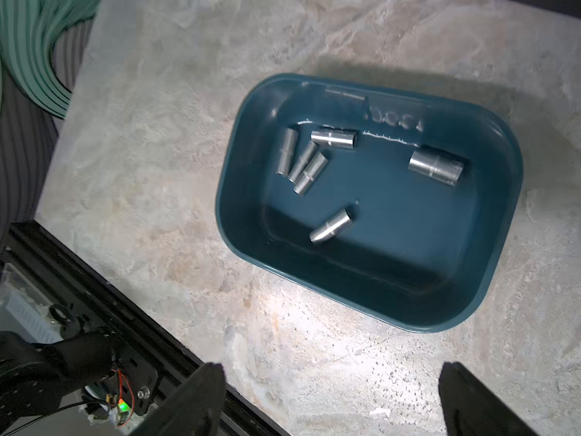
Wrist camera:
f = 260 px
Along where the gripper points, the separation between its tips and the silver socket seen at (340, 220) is 177 mm.
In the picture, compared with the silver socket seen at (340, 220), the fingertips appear lower.
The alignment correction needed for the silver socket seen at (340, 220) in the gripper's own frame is 12 mm right and 23 mm down.
